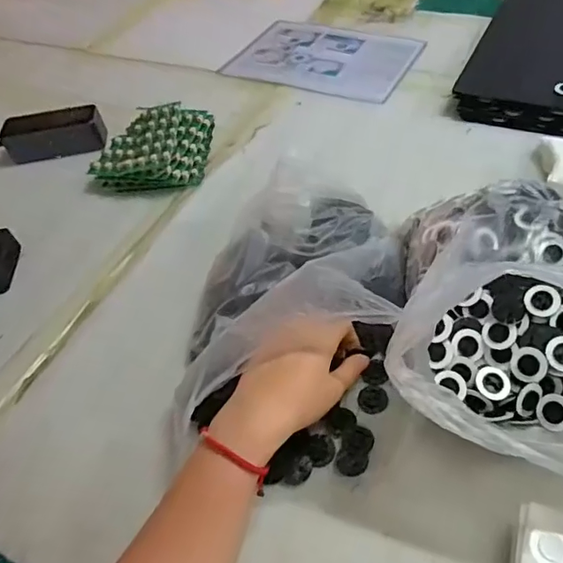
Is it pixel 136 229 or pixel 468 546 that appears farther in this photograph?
pixel 136 229

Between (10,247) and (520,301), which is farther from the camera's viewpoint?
(10,247)

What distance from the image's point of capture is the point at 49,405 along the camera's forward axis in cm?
50.7

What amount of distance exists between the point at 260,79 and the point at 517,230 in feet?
1.886

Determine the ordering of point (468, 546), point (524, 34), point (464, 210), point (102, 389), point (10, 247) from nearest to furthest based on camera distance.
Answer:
1. point (468, 546)
2. point (464, 210)
3. point (102, 389)
4. point (10, 247)
5. point (524, 34)

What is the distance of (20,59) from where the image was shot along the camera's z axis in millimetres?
1038

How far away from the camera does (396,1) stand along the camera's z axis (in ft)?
3.193

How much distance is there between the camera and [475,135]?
676 mm

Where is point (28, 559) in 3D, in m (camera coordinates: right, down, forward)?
(-0.192, 0.213, 0.441)

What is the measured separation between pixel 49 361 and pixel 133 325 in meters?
0.086

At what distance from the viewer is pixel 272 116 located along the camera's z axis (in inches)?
30.33

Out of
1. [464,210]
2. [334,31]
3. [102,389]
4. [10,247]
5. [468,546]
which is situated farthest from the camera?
[334,31]

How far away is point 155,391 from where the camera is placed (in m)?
0.504

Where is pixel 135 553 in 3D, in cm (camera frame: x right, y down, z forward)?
(-9.2, 17.7, 36.3)

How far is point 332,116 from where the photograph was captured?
0.742 metres

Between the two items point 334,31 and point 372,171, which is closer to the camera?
point 372,171

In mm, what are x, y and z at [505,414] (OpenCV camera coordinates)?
(172, 100, 382)

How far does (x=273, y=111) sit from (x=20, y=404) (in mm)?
512

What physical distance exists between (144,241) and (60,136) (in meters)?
0.242

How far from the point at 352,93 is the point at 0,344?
570 millimetres

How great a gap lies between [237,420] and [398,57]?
694 millimetres

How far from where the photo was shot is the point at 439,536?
0.389 m

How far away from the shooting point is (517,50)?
28.02 inches
